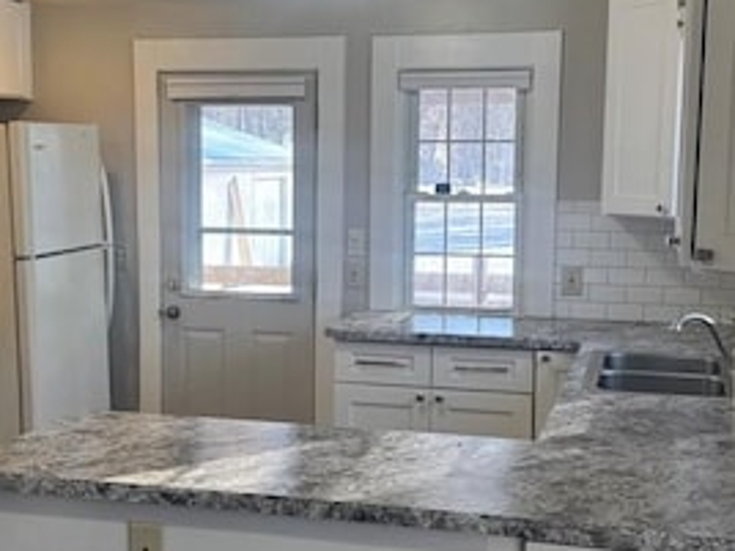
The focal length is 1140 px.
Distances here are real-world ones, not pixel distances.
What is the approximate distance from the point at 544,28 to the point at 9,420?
8.81ft

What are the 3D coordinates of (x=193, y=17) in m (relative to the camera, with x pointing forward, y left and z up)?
(5.03, 0.78, 1.15)

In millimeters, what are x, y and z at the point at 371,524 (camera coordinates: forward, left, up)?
(2136, -6, -469)

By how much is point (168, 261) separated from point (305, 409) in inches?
36.4

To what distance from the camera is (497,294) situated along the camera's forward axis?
4.93m

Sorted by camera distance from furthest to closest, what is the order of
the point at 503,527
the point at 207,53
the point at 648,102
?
the point at 207,53 → the point at 648,102 → the point at 503,527

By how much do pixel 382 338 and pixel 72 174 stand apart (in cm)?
149

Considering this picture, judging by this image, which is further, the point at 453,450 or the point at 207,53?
the point at 207,53

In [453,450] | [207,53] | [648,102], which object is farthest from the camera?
[207,53]

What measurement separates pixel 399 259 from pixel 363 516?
2887 millimetres

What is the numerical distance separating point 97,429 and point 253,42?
2.71 meters

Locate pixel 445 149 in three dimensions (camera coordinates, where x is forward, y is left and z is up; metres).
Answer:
(4.92, -0.33, 0.54)

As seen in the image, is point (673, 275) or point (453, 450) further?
point (673, 275)

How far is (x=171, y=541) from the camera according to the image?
2.24m

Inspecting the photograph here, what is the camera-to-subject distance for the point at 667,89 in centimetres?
417

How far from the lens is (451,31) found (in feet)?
15.7

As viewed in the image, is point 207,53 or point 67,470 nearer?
point 67,470

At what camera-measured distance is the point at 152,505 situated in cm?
222

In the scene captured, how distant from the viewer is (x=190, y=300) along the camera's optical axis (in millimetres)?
5157

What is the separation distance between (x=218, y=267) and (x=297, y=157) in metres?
0.63

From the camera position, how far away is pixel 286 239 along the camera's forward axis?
5110 mm

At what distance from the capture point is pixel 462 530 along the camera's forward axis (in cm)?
209

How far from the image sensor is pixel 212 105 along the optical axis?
5118 millimetres
